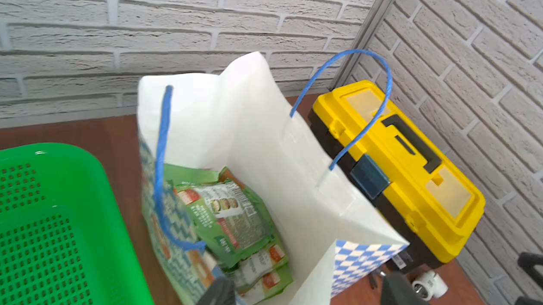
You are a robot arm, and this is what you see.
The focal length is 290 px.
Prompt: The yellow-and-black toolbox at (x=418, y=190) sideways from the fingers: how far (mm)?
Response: 184 to the right

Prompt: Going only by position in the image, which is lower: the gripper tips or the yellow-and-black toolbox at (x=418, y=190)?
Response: the gripper tips

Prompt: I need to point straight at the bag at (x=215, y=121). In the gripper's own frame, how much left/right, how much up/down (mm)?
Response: 132 to the left, then 96 down

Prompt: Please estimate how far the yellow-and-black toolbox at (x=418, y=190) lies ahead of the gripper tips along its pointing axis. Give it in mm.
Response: 327

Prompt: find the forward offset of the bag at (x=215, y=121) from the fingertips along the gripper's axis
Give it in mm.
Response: 292

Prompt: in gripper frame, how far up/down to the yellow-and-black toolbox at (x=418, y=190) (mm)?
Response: 237 down

